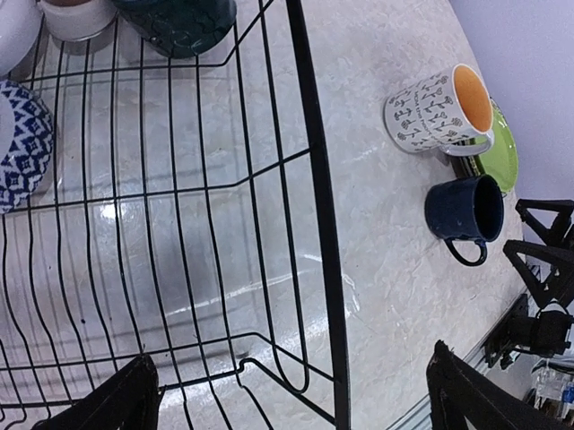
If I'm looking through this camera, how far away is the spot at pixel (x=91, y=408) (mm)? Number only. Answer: 59
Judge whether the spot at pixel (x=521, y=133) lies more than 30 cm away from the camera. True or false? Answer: true
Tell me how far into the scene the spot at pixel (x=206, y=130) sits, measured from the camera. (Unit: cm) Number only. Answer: 29.0
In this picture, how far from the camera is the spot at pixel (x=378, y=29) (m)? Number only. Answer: 0.405
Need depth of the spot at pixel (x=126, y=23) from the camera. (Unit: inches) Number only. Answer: 10.0
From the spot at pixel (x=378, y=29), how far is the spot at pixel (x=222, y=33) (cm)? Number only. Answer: 27.9
